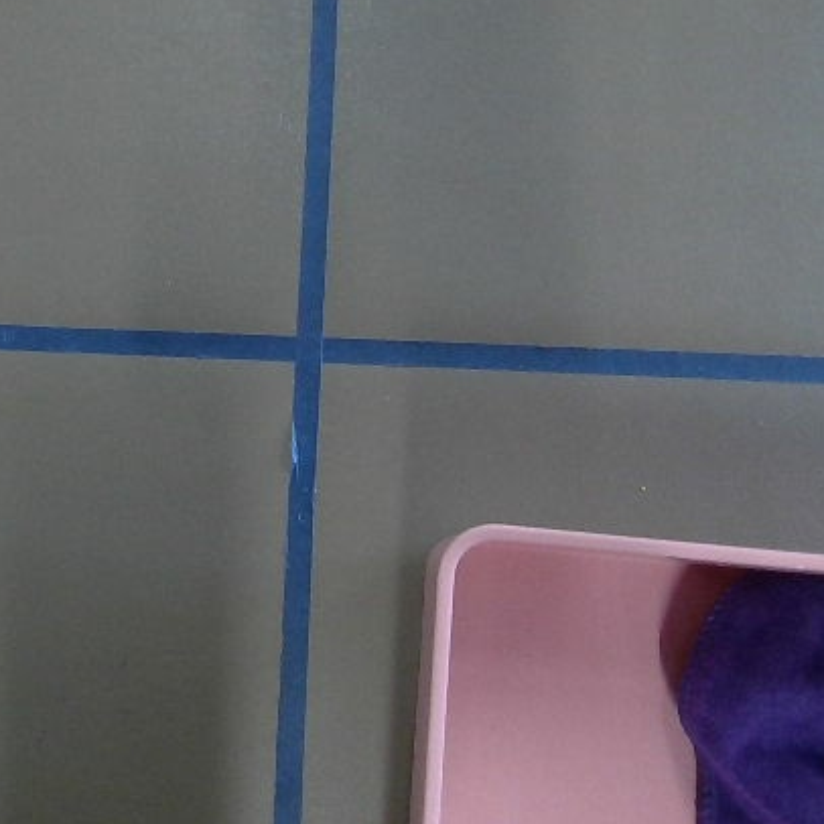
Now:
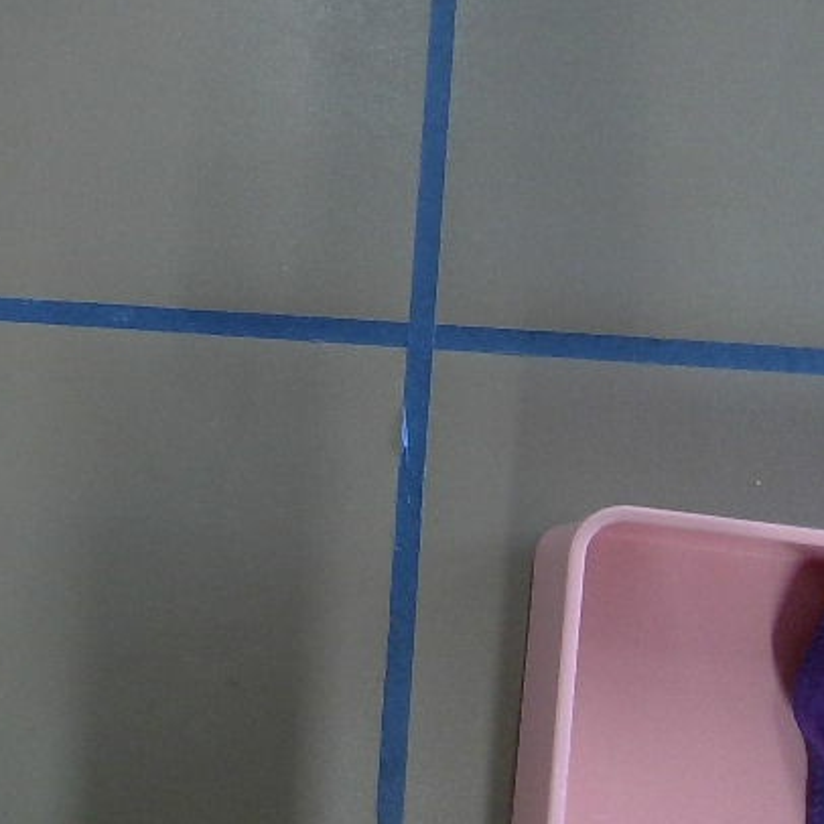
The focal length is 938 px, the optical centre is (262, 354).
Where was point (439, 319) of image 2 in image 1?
[326, 332]
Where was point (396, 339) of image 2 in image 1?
[284, 354]
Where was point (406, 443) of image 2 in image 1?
[296, 459]
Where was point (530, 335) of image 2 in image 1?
[418, 347]
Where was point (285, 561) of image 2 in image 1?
[175, 583]
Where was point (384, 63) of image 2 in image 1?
[267, 73]
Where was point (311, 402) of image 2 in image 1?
[199, 420]
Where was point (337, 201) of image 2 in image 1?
[222, 214]
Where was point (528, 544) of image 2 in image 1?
[420, 558]
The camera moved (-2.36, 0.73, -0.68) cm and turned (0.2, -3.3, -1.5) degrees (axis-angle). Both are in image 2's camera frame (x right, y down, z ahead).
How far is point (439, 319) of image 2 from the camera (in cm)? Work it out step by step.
Same point in image 1: (326, 332)
Lens distortion: small
With the camera's turn undone = (326, 332) rotated by (-0.2, 3.3, 1.5) degrees = (381, 338)
Parallax in x = 381 - 439 = -58 px
Pixels from centre = 381 - 262 = 119 px
Depth = (focal length * move right - pixels from centre * move ahead) / parallax = (938 * (-2.36) - 119 * (-0.68)) / (-58) = (-2213.68 - (-80.92)) / (-58) = -2132.76 / (-58) = 36.8 cm
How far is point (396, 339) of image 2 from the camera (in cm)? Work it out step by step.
Same point in image 1: (284, 354)
Lens distortion: small
With the camera's turn undone = (284, 354) rotated by (-0.2, 3.3, 1.5) degrees = (338, 359)
Parallax in x = 338 - 396 = -58 px
Pixels from centre = 338 - 262 = 76 px
Depth = (focal length * move right - pixels from centre * move ahead) / parallax = (938 * (-2.36) - 76 * (-0.68)) / (-58) = (-2213.68 - (-51.68)) / (-58) = -2162 / (-58) = 37.3 cm
